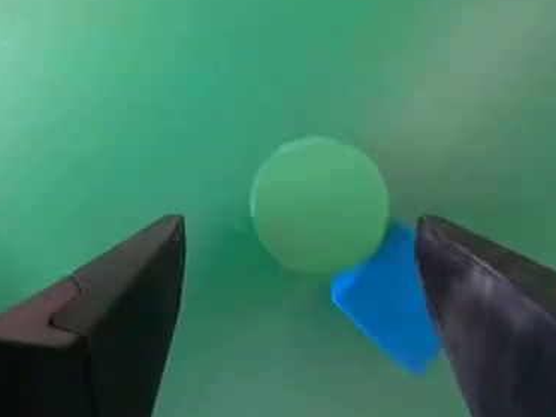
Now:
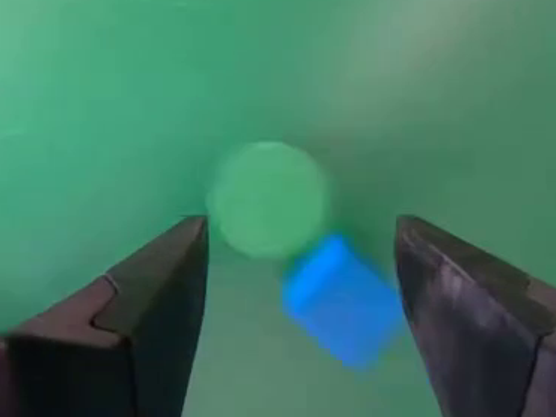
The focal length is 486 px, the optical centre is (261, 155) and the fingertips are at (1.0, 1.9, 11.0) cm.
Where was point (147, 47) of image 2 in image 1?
[189, 31]
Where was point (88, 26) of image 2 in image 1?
[131, 11]
